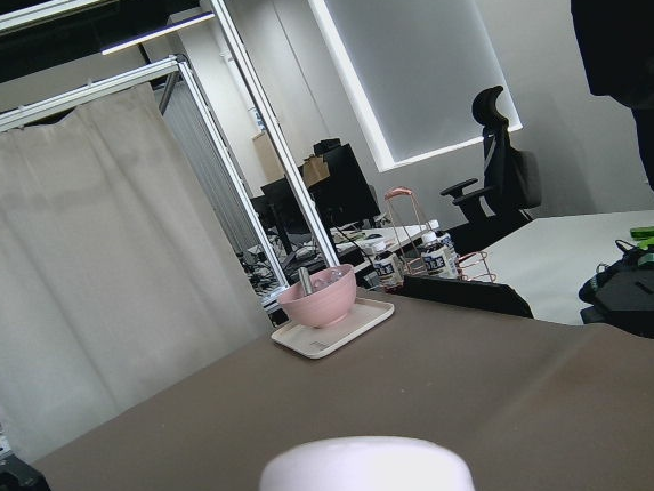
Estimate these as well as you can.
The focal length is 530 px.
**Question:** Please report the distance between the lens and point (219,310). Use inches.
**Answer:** 76.4 in

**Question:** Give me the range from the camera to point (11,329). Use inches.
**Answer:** 66.9 in

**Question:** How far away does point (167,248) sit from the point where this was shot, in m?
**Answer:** 1.901 m

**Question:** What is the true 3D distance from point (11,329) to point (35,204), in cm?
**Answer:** 41.3 cm

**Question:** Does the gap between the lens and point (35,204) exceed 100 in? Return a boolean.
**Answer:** false

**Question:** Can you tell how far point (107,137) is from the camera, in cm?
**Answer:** 184.5 cm

